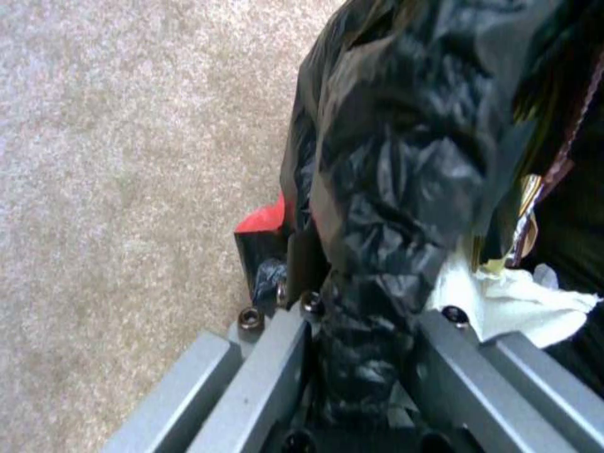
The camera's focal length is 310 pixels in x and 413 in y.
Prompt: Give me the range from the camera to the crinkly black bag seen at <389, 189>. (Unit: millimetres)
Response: 62 millimetres.

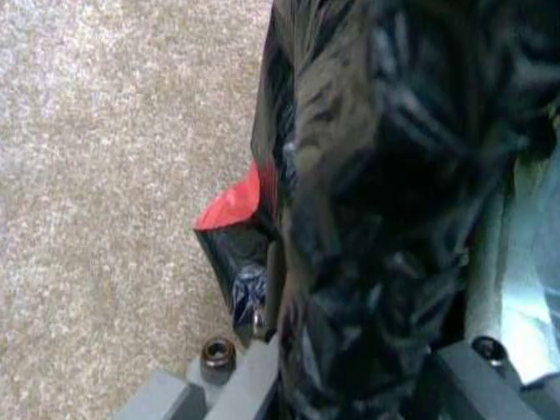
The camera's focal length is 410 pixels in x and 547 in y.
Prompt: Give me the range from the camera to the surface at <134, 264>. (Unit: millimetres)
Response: 276 millimetres.

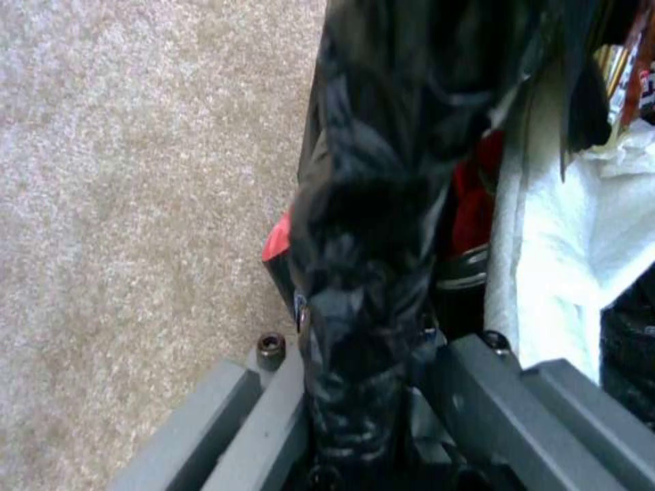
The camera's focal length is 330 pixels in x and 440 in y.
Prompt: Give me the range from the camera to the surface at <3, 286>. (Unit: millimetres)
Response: 238 millimetres.

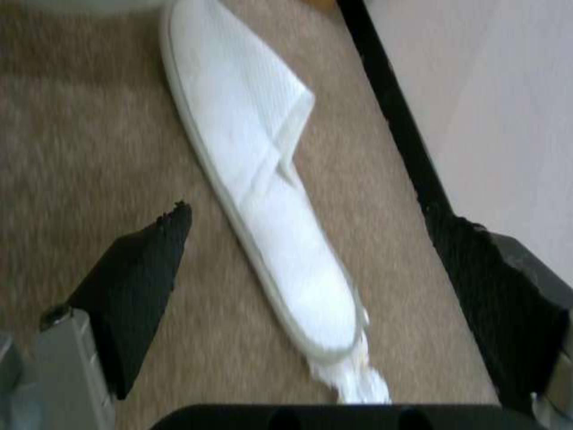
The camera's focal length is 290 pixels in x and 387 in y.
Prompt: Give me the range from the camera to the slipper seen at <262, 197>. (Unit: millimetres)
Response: 241 millimetres.

